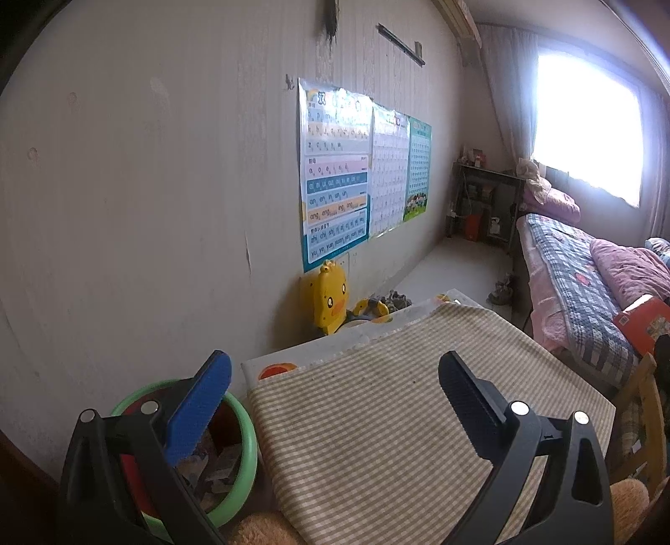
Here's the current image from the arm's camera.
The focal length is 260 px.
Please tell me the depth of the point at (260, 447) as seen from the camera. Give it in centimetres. 29.2 cm.
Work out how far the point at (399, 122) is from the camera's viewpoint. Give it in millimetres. Somewhere near 999 mm.
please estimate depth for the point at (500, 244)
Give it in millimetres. Around 2119 mm.
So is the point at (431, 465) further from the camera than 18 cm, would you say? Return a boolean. true
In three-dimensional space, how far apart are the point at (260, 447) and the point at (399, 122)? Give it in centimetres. Straight line: 125.8 cm.
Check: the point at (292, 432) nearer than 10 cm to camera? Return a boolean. false
